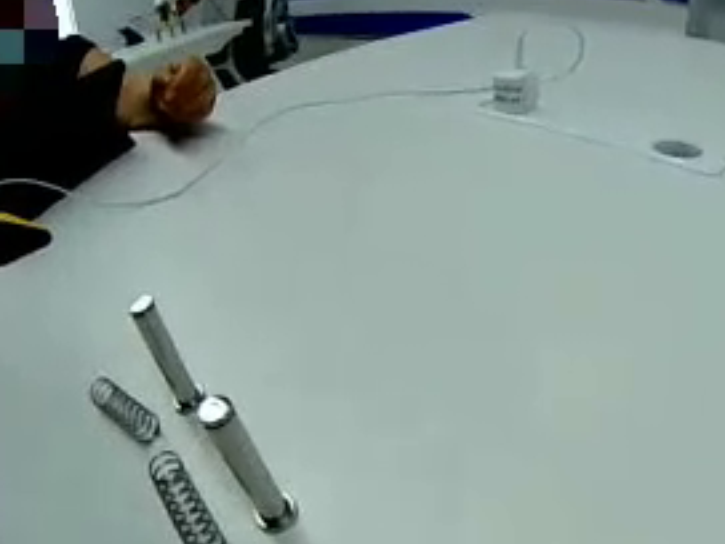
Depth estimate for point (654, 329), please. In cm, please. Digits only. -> 23.5
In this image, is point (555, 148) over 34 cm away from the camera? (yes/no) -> Yes.
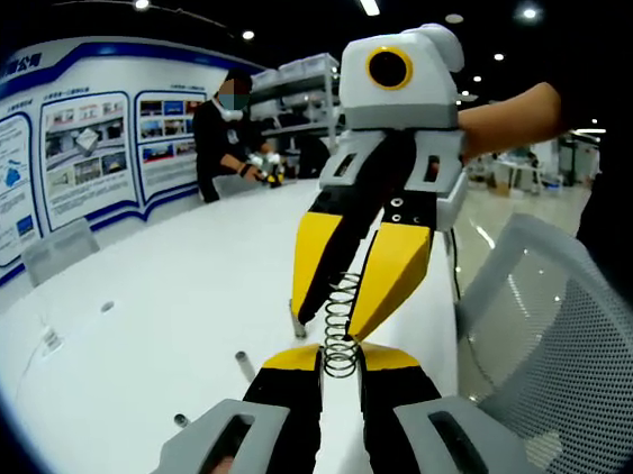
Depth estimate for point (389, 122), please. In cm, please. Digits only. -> 13.6
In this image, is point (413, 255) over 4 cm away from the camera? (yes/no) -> Yes.
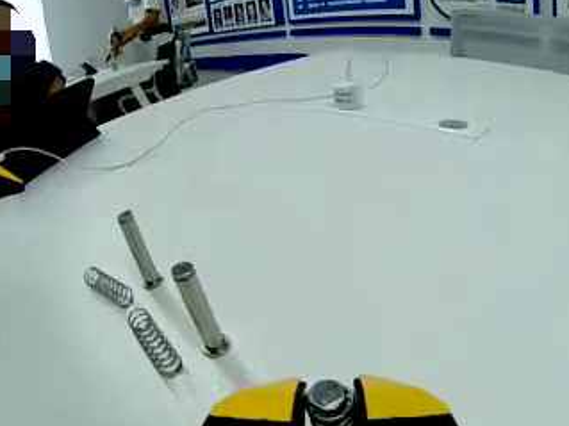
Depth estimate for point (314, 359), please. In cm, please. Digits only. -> 18.6
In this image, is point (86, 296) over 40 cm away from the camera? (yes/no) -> No.
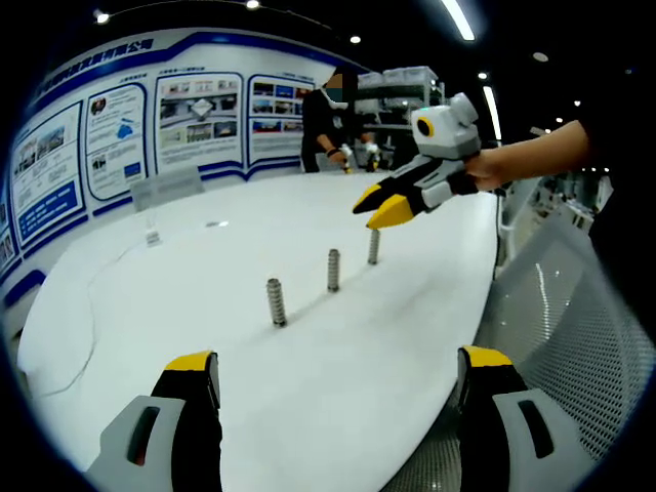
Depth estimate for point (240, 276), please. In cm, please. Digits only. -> 31.4
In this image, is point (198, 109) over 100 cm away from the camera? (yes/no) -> Yes.
